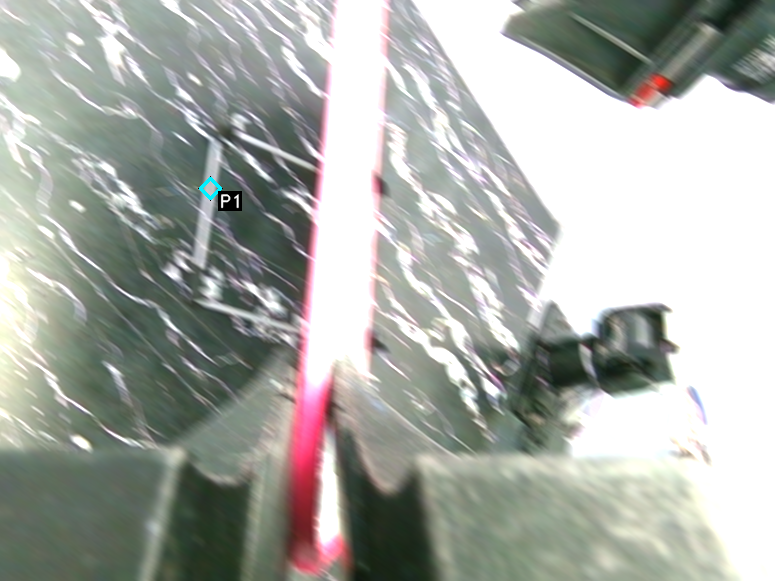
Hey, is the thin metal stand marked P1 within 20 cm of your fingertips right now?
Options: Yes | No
No
